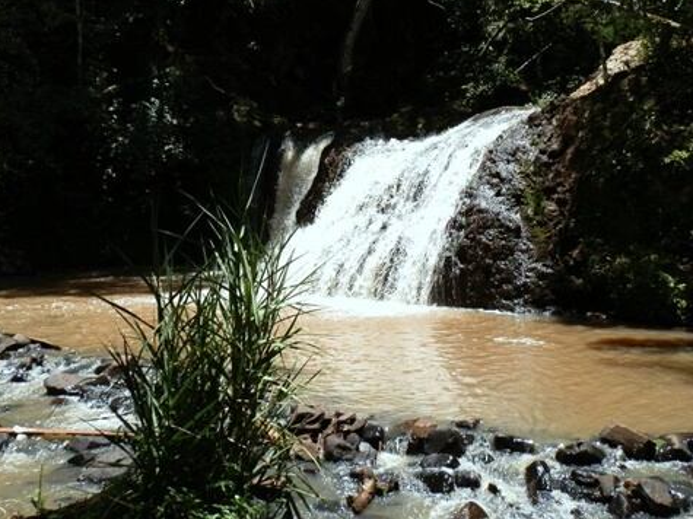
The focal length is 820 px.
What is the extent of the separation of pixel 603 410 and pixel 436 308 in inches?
212

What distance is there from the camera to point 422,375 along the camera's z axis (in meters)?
7.71

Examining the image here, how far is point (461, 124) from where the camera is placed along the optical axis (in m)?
15.6

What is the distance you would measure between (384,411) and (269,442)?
9.78 ft

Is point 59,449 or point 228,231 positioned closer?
point 228,231

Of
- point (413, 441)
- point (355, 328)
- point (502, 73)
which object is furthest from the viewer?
point (502, 73)

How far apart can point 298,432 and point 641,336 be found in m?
5.41

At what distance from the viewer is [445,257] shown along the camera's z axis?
40.2 ft

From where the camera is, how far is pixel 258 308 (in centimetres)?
353

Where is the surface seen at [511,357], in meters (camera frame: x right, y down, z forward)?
(1.70, 1.01, 8.41)

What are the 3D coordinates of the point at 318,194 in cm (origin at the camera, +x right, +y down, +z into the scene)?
(-55, -130, 1629)

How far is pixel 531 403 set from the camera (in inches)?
263

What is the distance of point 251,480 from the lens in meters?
3.49

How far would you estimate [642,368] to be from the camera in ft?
26.0

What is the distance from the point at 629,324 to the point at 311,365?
4417mm

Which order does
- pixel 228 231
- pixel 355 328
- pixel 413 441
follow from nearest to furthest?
pixel 228 231 < pixel 413 441 < pixel 355 328

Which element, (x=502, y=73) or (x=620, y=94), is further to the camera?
(x=502, y=73)

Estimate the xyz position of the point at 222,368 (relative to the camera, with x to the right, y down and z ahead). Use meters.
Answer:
(-0.52, 0.45, 3.41)

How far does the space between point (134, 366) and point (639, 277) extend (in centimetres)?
833

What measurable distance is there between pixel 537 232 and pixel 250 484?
28.8 feet

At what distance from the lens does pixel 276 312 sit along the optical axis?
139 inches

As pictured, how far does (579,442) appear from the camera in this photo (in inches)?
211

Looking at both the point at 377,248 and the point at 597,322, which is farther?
the point at 377,248
